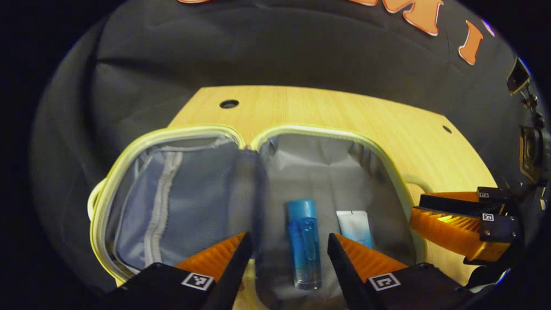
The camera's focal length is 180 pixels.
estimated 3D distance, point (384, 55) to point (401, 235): 590 mm
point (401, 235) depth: 171 mm
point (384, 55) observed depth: 409 mm
